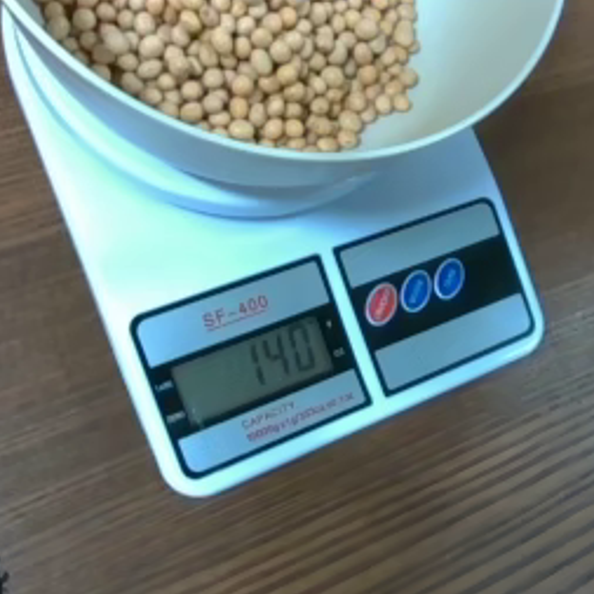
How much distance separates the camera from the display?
Roughly 10 inches
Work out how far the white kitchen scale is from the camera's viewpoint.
Roughly 10 inches
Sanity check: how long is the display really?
Roughly 2 inches
